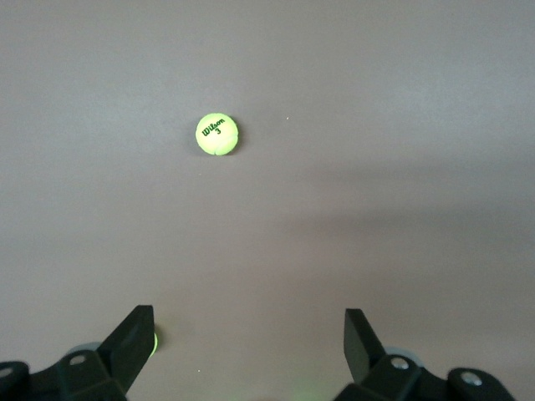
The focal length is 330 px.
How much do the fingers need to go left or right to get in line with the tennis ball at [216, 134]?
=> 7.5 centimeters to the left
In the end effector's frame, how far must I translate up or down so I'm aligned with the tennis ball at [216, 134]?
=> 14.1 centimeters up
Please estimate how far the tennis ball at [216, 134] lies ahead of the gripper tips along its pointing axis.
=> Around 35.7 centimeters
